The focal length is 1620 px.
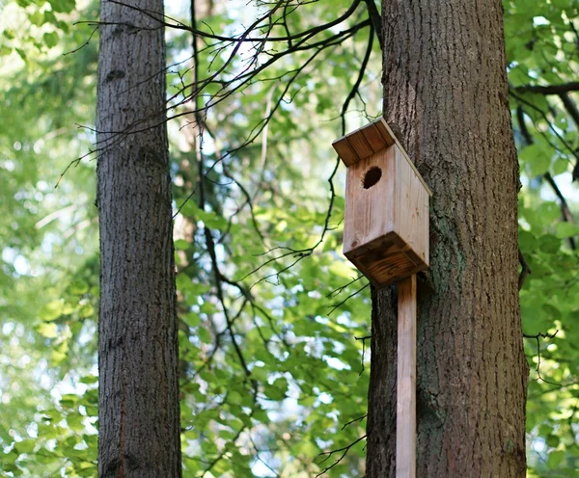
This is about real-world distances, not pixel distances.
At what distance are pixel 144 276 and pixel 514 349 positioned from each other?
6.72 feet

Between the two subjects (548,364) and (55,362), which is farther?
(548,364)

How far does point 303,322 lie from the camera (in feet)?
32.9

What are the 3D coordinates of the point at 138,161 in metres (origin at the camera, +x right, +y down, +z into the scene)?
(-0.59, -0.30, 6.31)

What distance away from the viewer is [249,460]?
30.4 ft

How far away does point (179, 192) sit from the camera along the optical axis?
15.7 meters

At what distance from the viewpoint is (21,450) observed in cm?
841

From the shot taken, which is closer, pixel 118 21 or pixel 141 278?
pixel 141 278

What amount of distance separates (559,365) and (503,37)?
576 centimetres

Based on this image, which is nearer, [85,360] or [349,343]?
[349,343]

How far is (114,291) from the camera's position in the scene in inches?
229

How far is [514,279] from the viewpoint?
14.4 ft

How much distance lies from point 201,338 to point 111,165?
12.1 ft

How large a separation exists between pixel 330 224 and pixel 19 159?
293 inches

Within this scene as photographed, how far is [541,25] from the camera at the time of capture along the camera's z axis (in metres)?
9.97

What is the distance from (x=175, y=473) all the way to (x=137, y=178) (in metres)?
1.29

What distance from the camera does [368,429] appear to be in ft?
13.8

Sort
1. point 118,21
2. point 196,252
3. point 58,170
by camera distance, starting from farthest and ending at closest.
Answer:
1. point 58,170
2. point 196,252
3. point 118,21

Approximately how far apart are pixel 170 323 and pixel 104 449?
0.68 m

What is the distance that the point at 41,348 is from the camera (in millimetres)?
17219

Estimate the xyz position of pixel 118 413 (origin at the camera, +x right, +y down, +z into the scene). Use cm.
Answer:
(-57, 58, 540)

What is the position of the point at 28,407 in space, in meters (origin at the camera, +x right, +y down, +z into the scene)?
(-2.59, 1.67, 16.09)

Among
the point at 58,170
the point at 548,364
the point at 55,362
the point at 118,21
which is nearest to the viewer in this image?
the point at 118,21
